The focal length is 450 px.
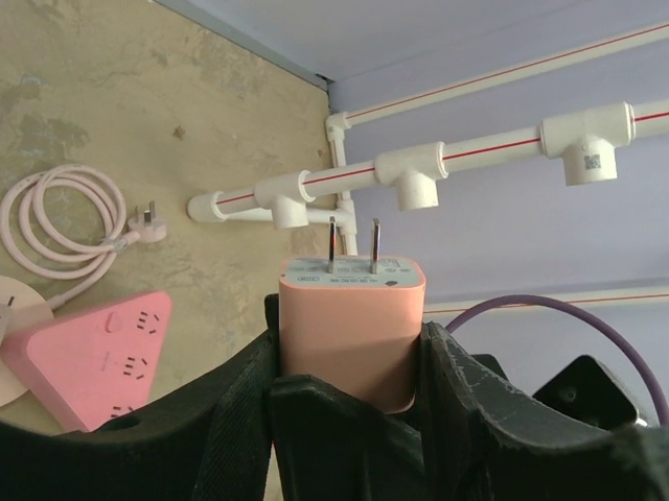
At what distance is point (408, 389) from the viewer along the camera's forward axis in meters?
0.134

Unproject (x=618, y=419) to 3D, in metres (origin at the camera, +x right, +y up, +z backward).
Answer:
(0.126, -0.075, -0.185)

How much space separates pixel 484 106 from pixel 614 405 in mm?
710

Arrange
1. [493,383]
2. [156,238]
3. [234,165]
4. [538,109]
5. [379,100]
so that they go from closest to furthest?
1. [493,383]
2. [156,238]
3. [234,165]
4. [538,109]
5. [379,100]

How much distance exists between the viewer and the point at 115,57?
1.671 feet

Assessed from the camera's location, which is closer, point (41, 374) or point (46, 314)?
point (41, 374)

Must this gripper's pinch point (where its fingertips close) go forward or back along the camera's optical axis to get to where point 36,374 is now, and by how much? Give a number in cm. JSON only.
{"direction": "forward", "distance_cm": 20.5}

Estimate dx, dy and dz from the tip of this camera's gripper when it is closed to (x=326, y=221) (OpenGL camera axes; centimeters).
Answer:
(-2.0, 7.6, -65.9)

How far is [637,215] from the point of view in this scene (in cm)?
67.0

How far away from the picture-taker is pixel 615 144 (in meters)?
0.323

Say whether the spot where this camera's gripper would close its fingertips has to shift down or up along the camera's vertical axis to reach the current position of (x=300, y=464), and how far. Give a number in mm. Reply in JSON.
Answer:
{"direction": "down", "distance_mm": 36}

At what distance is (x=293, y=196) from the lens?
1.570 feet

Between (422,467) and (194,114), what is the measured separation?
559 mm

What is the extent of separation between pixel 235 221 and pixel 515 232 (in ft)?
1.563

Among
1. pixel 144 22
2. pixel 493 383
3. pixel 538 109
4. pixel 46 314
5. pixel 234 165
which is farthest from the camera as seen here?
pixel 538 109

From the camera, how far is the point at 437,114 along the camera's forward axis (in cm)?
84.5

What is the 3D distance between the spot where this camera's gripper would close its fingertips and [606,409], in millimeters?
131

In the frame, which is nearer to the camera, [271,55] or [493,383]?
[493,383]

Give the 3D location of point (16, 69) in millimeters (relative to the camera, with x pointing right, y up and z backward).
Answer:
(-278, 159, -424)

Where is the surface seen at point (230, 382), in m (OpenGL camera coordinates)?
(-0.022, -0.029, -0.100)

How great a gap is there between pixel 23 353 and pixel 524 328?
2.323 feet

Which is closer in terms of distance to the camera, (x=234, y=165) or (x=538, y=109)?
(x=234, y=165)

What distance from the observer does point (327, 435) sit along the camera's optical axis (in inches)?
4.95

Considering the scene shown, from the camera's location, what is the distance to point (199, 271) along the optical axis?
57.3 cm

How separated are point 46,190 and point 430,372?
431mm

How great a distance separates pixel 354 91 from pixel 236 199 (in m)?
0.507

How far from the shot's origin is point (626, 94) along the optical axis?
67.3 cm
